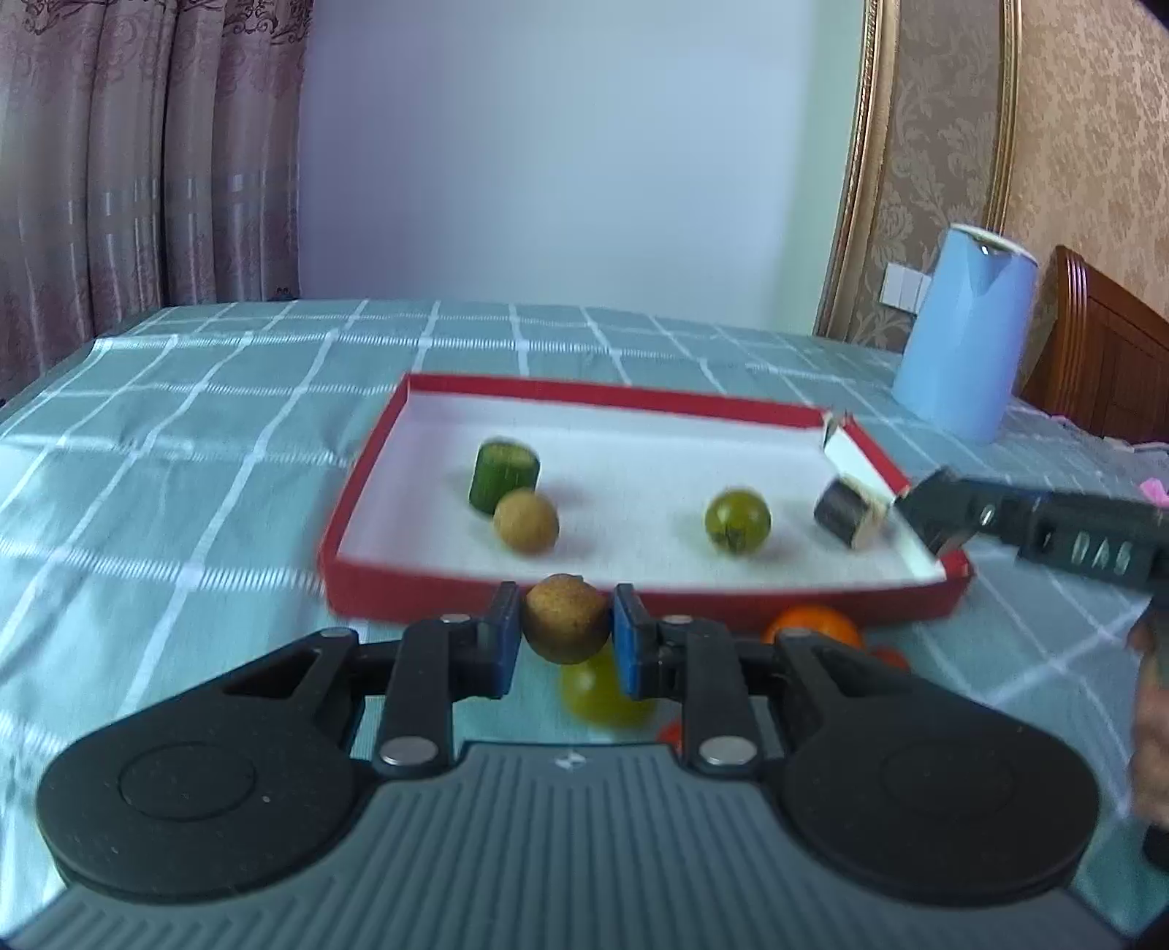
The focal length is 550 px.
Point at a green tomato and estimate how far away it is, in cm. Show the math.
Location: (736, 519)
Opposite edges: (738, 488), (738, 555)
Span in the image = 555 - 488 = 67 px
Actual span ≈ 3.4 cm
Depth = focal length × actual span / span in the image = 550 × 3.4 / 67 = 27.9 cm
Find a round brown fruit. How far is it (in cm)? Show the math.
Location: (565, 618)
Opposite edges: (566, 574), (566, 664)
Span in the image = 664 - 574 = 90 px
Actual span ≈ 2.4 cm
Depth = focal length × actual span / span in the image = 550 × 2.4 / 90 = 14.7 cm
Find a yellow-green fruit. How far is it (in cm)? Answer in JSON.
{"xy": [600, 691], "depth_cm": 16.0}
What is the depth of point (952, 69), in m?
0.680
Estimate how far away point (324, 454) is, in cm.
30.0
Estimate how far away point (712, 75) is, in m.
0.876
